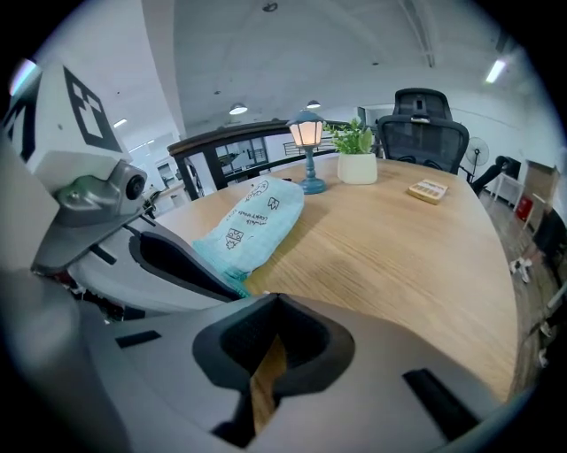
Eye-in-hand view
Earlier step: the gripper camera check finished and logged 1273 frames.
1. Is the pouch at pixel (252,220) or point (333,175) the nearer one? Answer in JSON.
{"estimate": "pouch at pixel (252,220)"}
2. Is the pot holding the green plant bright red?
No, the pot holding the plant is white.
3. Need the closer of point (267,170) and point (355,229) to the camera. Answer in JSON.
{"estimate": "point (355,229)"}
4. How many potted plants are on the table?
Just one
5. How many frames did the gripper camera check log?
The gripper camera check logged 1273 frames.
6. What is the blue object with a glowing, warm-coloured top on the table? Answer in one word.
Lamp
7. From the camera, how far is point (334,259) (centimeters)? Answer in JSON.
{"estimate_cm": 13.5}
